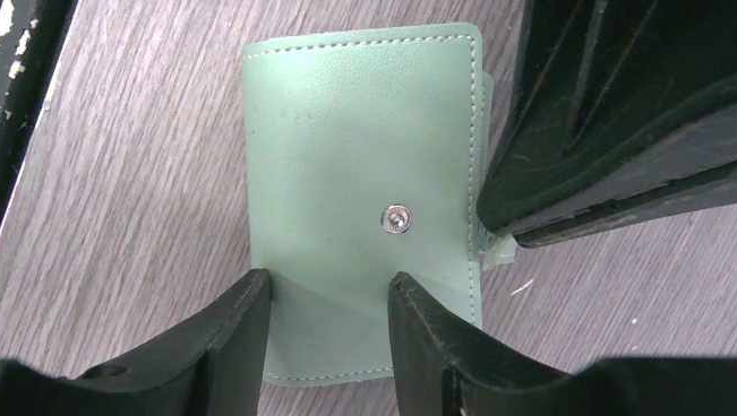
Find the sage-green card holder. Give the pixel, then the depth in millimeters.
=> 359,138, 140 millimetres
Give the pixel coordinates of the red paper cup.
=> not in the image
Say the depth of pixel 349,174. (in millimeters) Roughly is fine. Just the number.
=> 142
